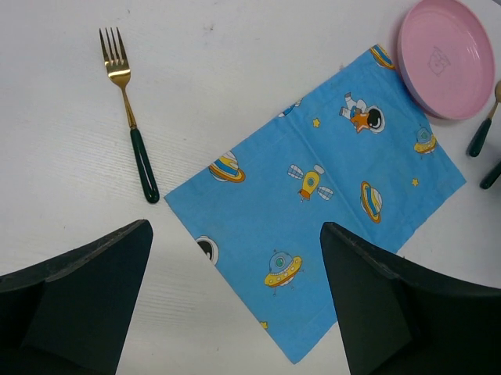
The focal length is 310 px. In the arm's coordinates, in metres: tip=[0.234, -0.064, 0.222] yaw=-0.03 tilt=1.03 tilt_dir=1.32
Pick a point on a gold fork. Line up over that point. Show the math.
Gold fork: pixel (134, 133)
Spot straight below the gripper: (179, 225)
Error right in the picture ~ -0.053 m
Error up in the picture ~ 0.098 m
Picture right, in the arm's axes = (cos(yaw), sin(yaw)) = (cos(-0.03), sin(-0.03)) = (1.000, -0.030)
Picture up, in the arm's axes = (-sin(yaw), cos(yaw)) = (0.030, 1.000)
Move = error right * picture right + error up * picture up = -0.053 * (1.000, -0.030) + 0.098 * (0.030, 1.000) = (-0.050, 0.100) m
Target = tip + move = (0.234, -0.064) + (-0.050, 0.100) = (0.184, 0.036) m
Distance to move = sqrt((-0.050)**2 + 0.100**2) = 0.112 m
Lined up already (within 0.02 m)? 0.112 >= 0.02, so no
